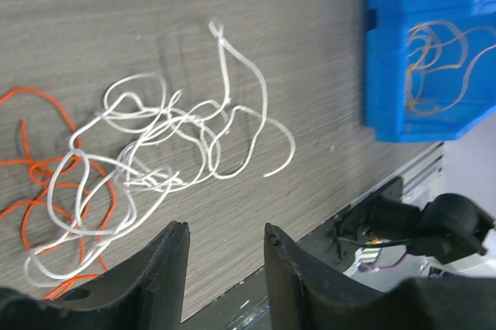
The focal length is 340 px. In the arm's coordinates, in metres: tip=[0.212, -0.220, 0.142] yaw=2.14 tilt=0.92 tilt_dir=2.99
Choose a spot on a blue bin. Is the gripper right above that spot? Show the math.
Blue bin: at (396, 124)
Where the gripper would land: (106, 179)
Offset right in the image ≈ 0.352 m
Offset up in the image ≈ 0.029 m
Image right, in the arm's axes = (cos(yaw), sin(yaw)) = (cos(2.14), sin(2.14)) = (-0.539, 0.842)
Image up, in the arm's axes = (-sin(yaw), cos(yaw)) = (-0.842, -0.539)
Move = offset right · image right + offset up · image up = 0.352 · (-0.539, 0.842) + 0.029 · (-0.842, -0.539) = (-0.214, 0.281) m
Target = tip + move = (0.212, -0.220) + (-0.214, 0.281) = (-0.002, 0.061) m
Length of the move = √((-0.214)² + 0.281²) = 0.353 m
Lined up (within 0.02 m)? 0.353 ≥ 0.02, so no
